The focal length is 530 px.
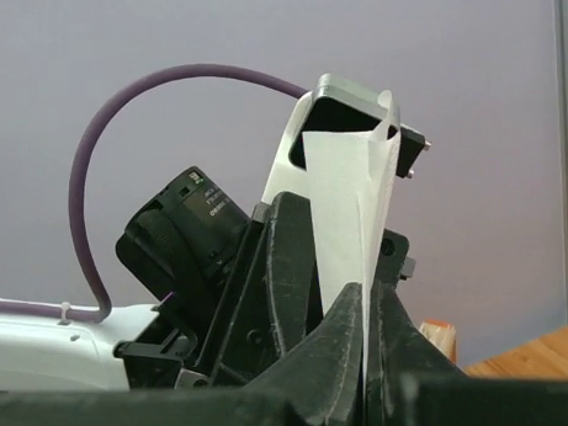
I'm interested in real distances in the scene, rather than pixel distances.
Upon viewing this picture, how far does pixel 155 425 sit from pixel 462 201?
2.749ft

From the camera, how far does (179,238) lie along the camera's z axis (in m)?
0.295

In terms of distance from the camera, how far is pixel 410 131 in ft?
0.781

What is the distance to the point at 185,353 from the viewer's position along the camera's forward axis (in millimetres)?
321

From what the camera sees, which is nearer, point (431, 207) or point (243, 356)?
point (243, 356)

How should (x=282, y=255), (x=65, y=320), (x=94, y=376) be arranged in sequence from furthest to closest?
(x=65, y=320) > (x=94, y=376) > (x=282, y=255)

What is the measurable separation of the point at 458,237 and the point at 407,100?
0.242m

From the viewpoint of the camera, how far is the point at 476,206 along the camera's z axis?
32.44 inches

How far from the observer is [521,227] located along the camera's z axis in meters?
0.852

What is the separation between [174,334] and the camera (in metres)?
0.344

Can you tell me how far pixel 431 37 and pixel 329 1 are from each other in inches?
6.13

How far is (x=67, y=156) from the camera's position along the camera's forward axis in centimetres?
69.0

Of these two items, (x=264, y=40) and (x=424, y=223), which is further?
(x=424, y=223)

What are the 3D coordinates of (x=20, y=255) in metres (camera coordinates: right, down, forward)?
(-0.322, 0.054, 0.711)

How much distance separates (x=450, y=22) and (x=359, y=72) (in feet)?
0.502

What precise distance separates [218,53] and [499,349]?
2.262 feet

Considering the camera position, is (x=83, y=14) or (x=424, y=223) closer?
(x=83, y=14)

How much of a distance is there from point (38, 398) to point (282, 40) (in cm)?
70.5

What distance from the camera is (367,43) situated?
2.367 ft

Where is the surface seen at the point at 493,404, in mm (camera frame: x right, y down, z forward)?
(13, 12, 31)

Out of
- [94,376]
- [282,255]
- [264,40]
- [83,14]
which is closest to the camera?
[282,255]

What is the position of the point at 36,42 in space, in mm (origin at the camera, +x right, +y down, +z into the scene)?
(-272, -190, 647)

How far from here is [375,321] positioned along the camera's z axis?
0.108 metres
